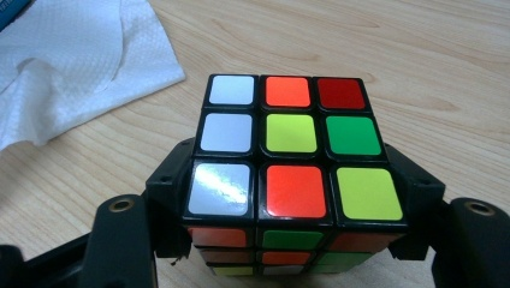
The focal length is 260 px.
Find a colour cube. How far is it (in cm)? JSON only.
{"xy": [295, 211], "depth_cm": 5.8}
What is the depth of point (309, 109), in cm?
7.5
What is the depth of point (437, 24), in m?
0.208
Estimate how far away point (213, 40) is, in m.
0.204
